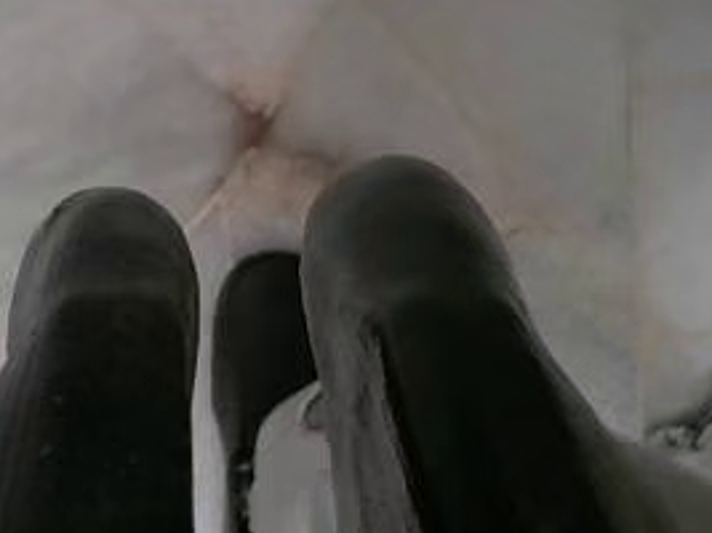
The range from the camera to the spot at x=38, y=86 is 604 mm.
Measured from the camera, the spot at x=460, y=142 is 636 mm away.
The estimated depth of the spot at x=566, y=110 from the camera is 642 mm.
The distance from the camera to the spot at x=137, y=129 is 613 mm.
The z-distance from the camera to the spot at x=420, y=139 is 633 mm.
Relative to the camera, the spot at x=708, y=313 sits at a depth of 666 mm.
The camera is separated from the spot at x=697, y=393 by 670 mm.
